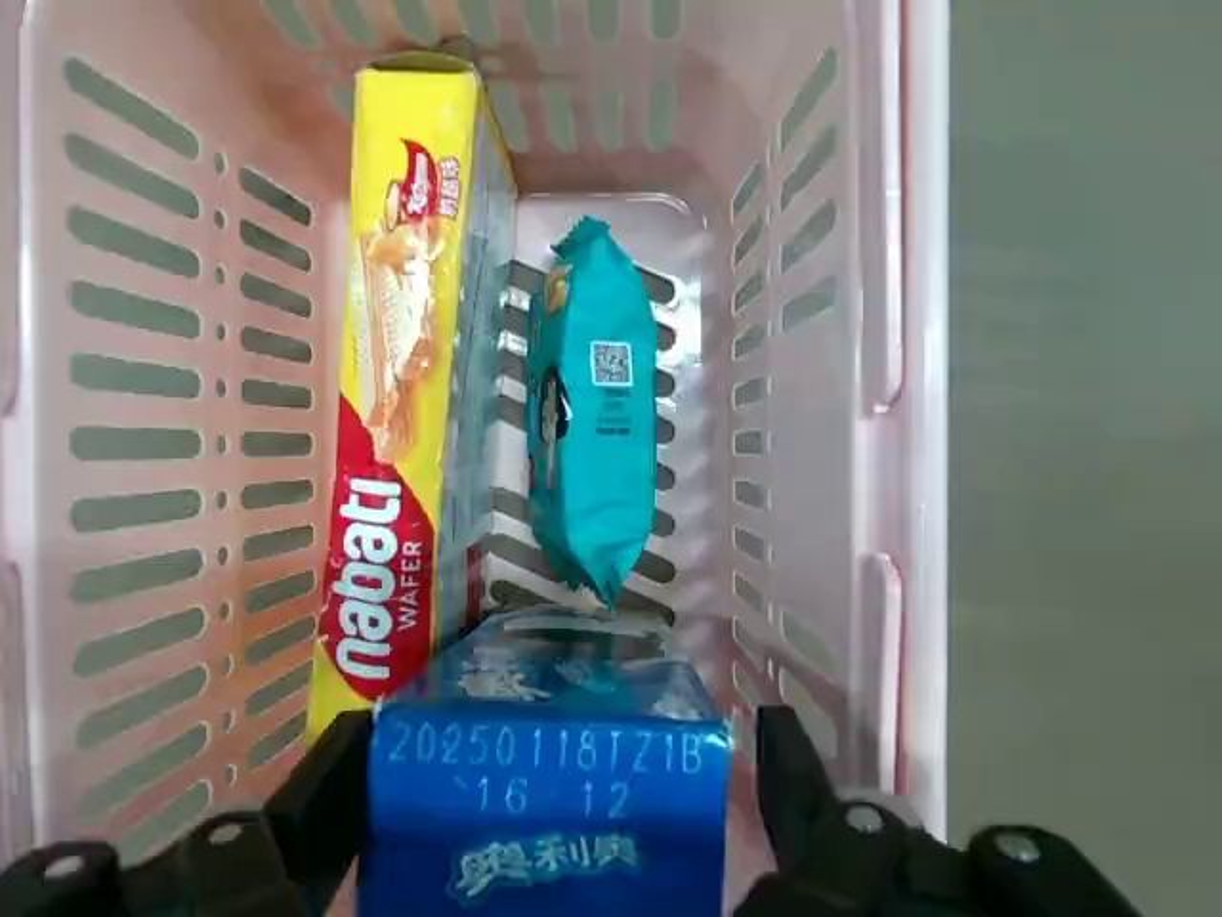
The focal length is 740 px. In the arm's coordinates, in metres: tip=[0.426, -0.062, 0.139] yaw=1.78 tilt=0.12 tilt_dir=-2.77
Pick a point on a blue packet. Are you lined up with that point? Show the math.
Blue packet: at (550, 795)
Going straight down, the gripper lands at: (573, 720)
Error right in the picture ≈ -0.001 m
Error up in the picture ≈ 0.002 m
Picture right, in the arm's axes = (cos(yaw), sin(yaw)) = (cos(1.78), sin(1.78)) = (-0.208, 0.978)
Picture up, in the arm's axes = (-sin(yaw), cos(yaw)) = (-0.978, -0.208)
Move = error right × picture right + error up × picture up = -0.001 × (-0.208, 0.978) + 0.002 × (-0.978, -0.208) = (-0.002, -0.001) m
Target = tip + move = (0.426, -0.062) + (-0.002, -0.001) = (0.424, -0.063) m
Distance to move = √((-0.002)² + (-0.001)²) = 0.002 m
Lined up (within 0.02 m)? 0.002 < 0.02, so yes
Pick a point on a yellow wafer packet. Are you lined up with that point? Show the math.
Yellow wafer packet: at (409, 383)
Going straight down, the gripper lands at: (573, 720)
Error right in the picture ≈ -0.045 m
Error up in the picture ≈ 0.076 m
Picture right, in the arm's axes = (cos(yaw), sin(yaw)) = (cos(1.78), sin(1.78)) = (-0.208, 0.978)
Picture up, in the arm's axes = (-sin(yaw), cos(yaw)) = (-0.978, -0.208)
Move = error right × picture right + error up × picture up = -0.045 × (-0.208, 0.978) + 0.076 × (-0.978, -0.208) = (-0.065, -0.060) m
Target = tip + move = (0.426, -0.062) + (-0.065, -0.060) = (0.361, -0.122) m
Distance to move = √((-0.065)² + (-0.060)²) = 0.088 m
Lined up (within 0.02 m)? 0.088 ≥ 0.02, so no
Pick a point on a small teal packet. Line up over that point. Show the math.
Small teal packet: at (592, 428)
Going straight down, the gripper lands at: (573, 720)
Error right in the picture ≈ 0.001 m
Error up in the picture ≈ 0.065 m
Picture right, in the arm's axes = (cos(yaw), sin(yaw)) = (cos(1.78), sin(1.78)) = (-0.208, 0.978)
Picture up, in the arm's axes = (-sin(yaw), cos(yaw)) = (-0.978, -0.208)
Move = error right × picture right + error up × picture up = 0.001 × (-0.208, 0.978) + 0.065 × (-0.978, -0.208) = (-0.064, -0.013) m
Target = tip + move = (0.426, -0.062) + (-0.064, -0.013) = (0.362, -0.075) m
Distance to move = √((-0.064)² + (-0.013)²) = 0.065 m
Already lined up (within 0.02 m)? 0.065 ≥ 0.02, so no
